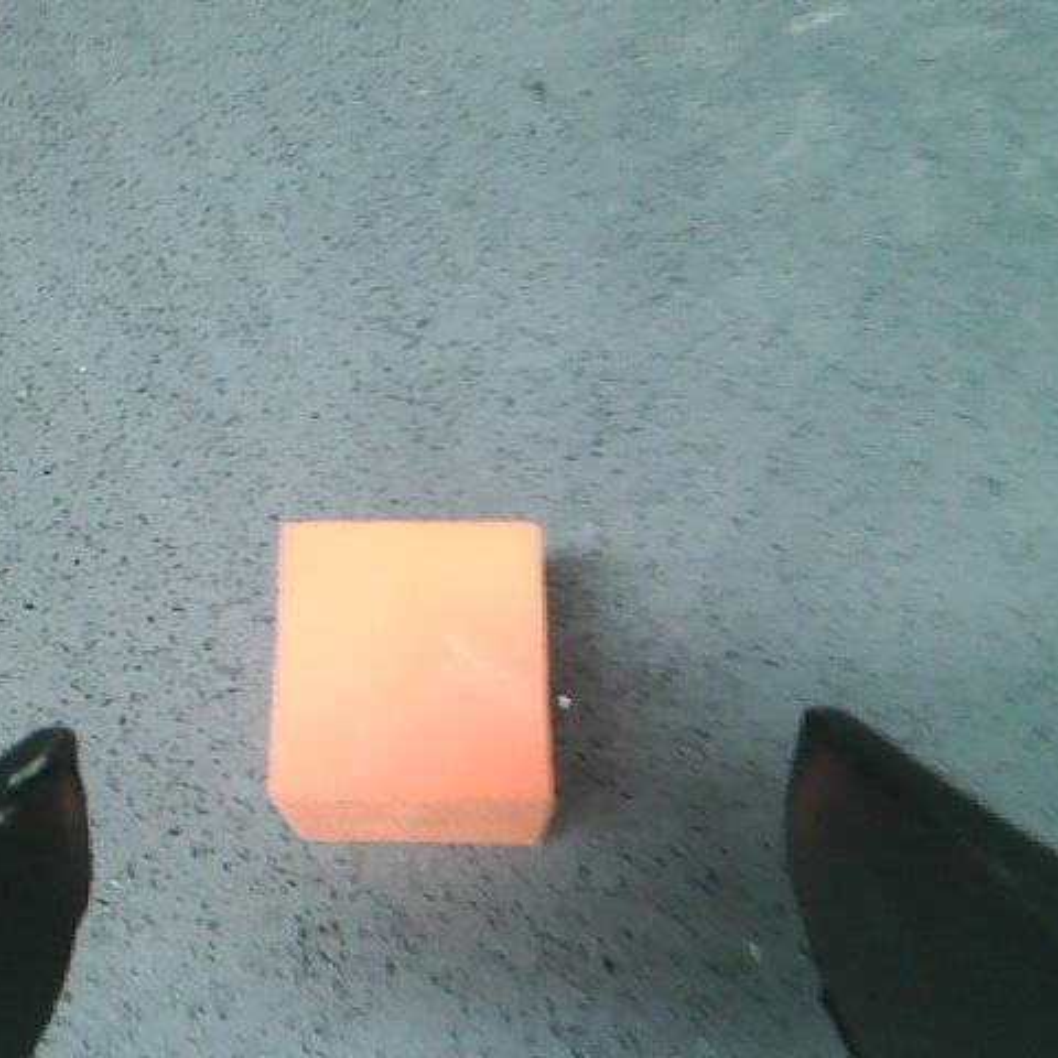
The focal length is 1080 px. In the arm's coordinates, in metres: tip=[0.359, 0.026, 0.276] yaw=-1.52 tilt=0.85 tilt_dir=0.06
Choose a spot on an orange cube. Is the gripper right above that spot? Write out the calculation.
Orange cube: pixel (408, 726)
Going straight down, the gripper lands at: (470, 962)
Gap right in the picture ≈ -0.011 m
Gap up in the picture ≈ 0.039 m
Picture right, in the arm's axes = (cos(yaw), sin(yaw)) = (cos(-1.52), sin(-1.52)) = (0.051, -0.999)
Picture up, in the arm's axes = (-sin(yaw), cos(yaw)) = (0.999, 0.051)
Move = gap right × picture right + gap up × picture up = -0.011 × (0.051, -0.999) + 0.039 × (0.999, 0.051) = (0.038, 0.013) m
Goal = tip + move = (0.359, 0.026) + (0.038, 0.013) = (0.397, 0.039) m
Distance to move = √(0.038² + 0.013²) = 0.040 m
Lined up (within 0.02 m)? 0.040 ≥ 0.02, so no
